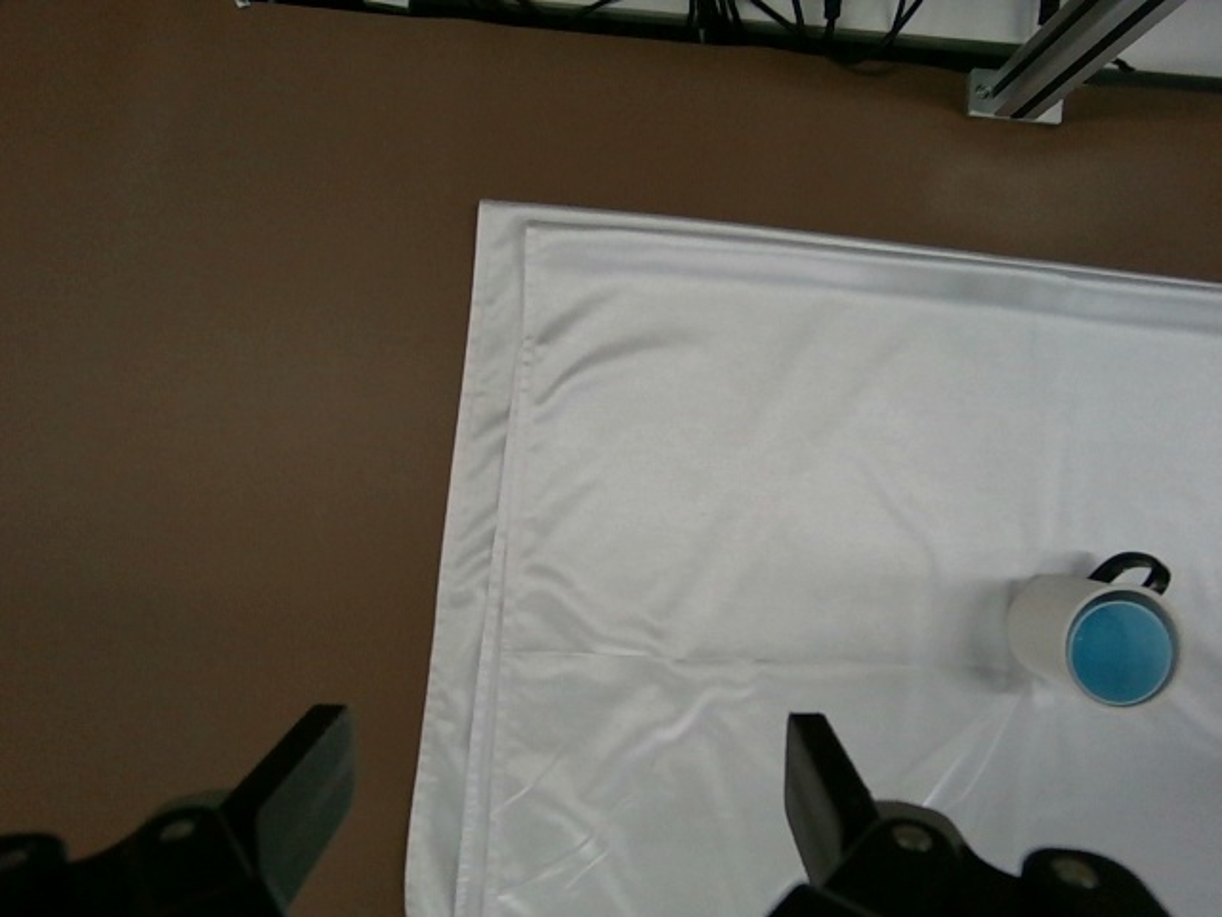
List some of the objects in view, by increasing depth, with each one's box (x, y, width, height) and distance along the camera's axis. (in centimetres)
1. white mug: [1006, 552, 174, 155]; 55.4 cm
2. white cloth: [407, 204, 815, 713]; 61.8 cm

